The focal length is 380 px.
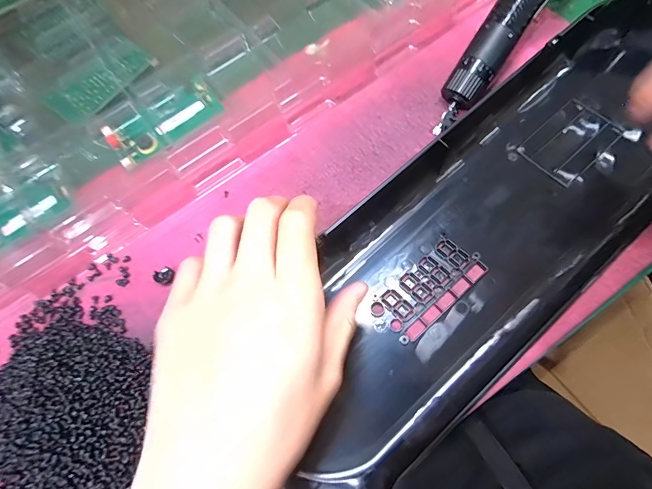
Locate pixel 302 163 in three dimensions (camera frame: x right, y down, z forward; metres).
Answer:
(-0.021, -0.071, 0.329)

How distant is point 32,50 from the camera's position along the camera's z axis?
38.6 centimetres

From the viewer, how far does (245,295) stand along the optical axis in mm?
165

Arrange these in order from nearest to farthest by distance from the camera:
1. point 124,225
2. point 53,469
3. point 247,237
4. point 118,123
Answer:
point 247,237 < point 53,469 < point 124,225 < point 118,123

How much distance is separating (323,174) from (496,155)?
5.69 inches

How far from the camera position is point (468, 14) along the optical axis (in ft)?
1.234

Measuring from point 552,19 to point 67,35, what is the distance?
489mm

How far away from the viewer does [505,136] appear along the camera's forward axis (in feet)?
1.040

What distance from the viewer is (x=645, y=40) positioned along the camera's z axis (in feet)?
1.074

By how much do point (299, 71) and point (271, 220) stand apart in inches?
9.43

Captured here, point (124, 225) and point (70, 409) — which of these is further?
point (124, 225)

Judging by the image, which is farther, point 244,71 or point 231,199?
point 244,71

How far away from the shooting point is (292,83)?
1.181ft

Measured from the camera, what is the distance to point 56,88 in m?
0.369

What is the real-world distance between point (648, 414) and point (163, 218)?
2.190 ft

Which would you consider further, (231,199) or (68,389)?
(231,199)

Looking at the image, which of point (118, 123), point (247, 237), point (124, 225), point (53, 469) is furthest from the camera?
point (118, 123)

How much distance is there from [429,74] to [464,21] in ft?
0.242

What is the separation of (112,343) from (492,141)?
1.120ft

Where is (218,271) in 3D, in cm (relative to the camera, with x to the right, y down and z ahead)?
(-5.0, 1.3, 17.5)

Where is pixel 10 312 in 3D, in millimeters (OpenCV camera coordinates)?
(-249, 54, 296)

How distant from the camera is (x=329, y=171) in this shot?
0.325m

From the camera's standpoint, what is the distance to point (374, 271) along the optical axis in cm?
28.6
